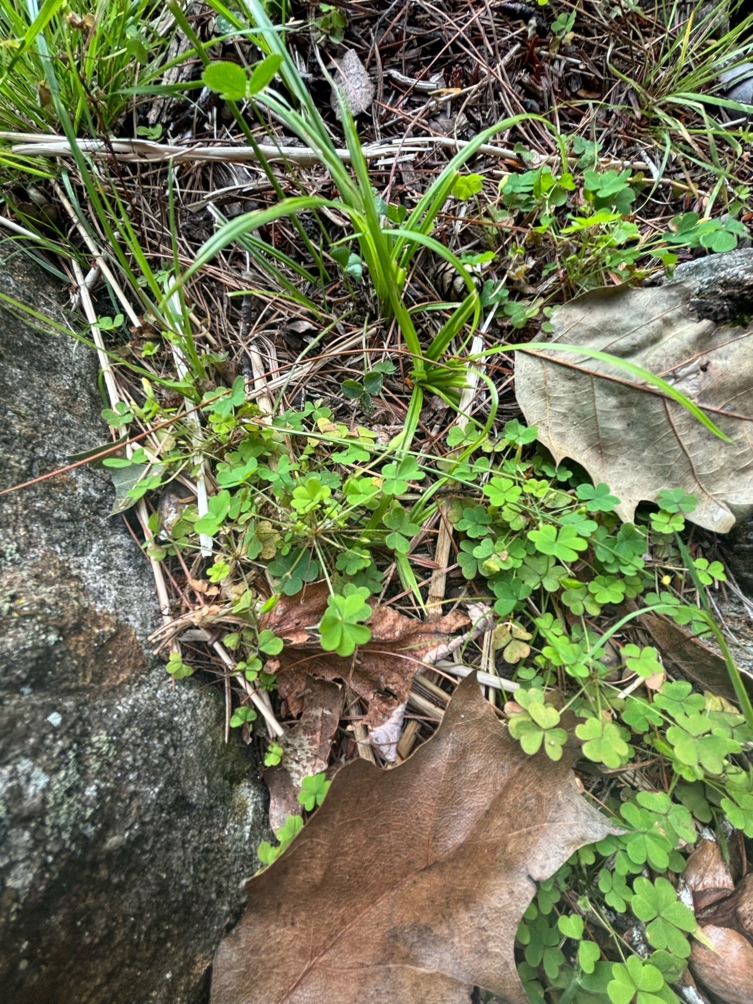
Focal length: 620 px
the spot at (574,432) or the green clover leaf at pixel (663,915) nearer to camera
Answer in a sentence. Looking at the spot at (574,432) and the green clover leaf at pixel (663,915), what sits nearer the lens is the green clover leaf at pixel (663,915).
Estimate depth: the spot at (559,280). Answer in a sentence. The z-distance from the camera to the spot at (559,280) is 8.6in.
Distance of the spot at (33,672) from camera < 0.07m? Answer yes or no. No
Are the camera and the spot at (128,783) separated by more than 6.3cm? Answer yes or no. Yes
